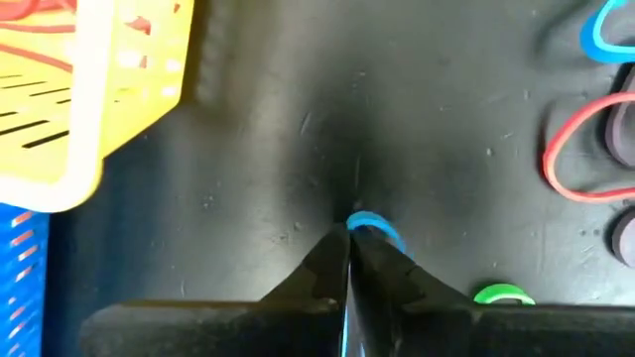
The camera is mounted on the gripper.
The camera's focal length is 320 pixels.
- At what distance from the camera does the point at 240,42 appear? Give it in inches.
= 4
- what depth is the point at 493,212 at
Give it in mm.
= 114
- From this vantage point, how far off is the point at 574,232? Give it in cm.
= 11
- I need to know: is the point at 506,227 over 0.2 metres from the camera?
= no
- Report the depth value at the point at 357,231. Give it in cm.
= 10
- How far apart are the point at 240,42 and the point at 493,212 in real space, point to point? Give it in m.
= 0.10
